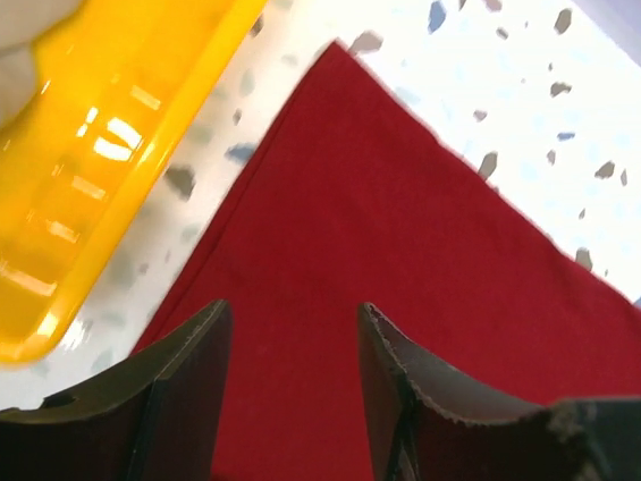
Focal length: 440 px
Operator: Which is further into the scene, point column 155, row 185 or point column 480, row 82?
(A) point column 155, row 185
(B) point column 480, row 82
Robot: B
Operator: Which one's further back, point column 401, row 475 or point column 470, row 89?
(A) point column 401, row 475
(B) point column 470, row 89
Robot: B
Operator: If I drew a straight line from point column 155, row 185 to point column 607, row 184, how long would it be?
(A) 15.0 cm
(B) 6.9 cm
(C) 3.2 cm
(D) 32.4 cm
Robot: D
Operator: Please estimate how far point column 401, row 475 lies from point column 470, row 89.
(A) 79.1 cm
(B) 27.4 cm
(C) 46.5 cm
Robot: B
